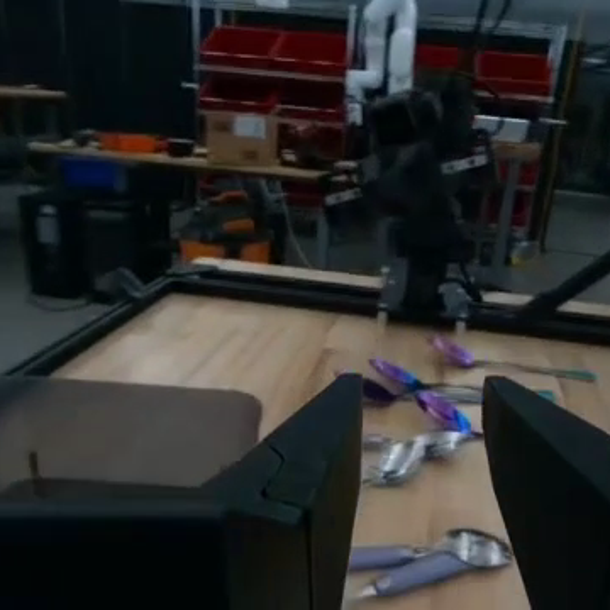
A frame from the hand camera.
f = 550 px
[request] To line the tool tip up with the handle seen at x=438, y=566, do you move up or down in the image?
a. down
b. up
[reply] a
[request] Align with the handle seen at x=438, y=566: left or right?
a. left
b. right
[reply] b
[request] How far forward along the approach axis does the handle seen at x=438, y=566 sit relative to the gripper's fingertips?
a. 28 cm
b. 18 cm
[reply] b
